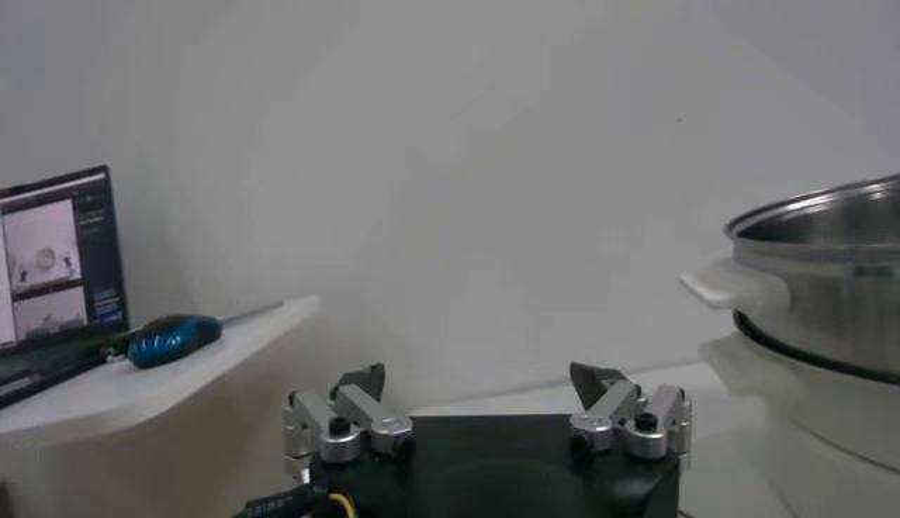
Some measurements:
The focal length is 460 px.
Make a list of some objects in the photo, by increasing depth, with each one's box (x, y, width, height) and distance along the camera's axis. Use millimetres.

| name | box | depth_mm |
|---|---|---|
| white pot | [700, 332, 200, 138] | 254 |
| stainless steel steamer pot | [681, 176, 219, 205] | 255 |
| blue computer mouse | [127, 315, 95, 54] | 422 |
| black laptop | [0, 166, 129, 242] | 660 |

